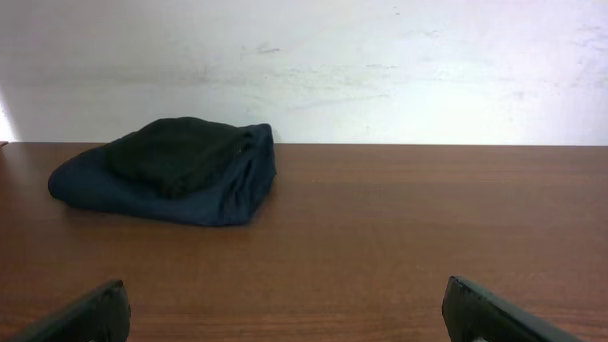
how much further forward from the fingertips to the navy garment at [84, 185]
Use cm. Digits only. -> 29.3
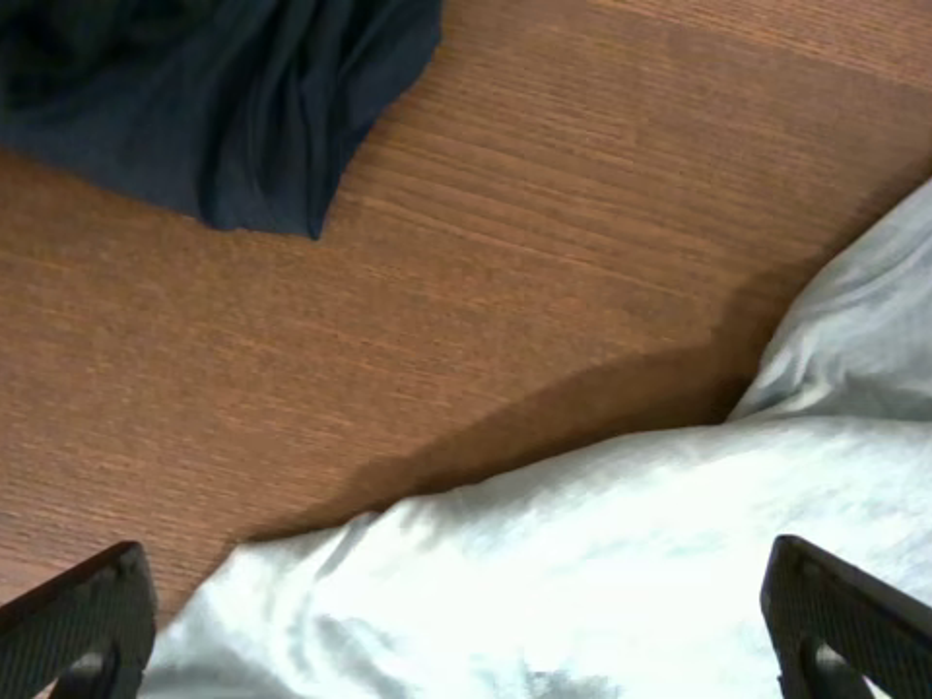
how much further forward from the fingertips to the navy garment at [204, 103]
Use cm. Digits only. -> 13.8
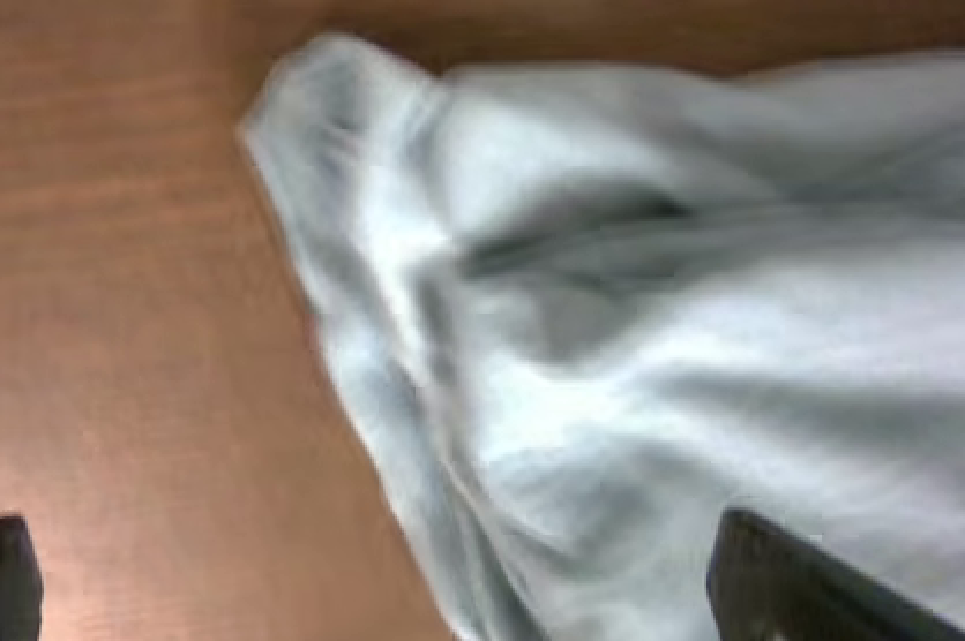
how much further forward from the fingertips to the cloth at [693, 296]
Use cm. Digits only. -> 9.0
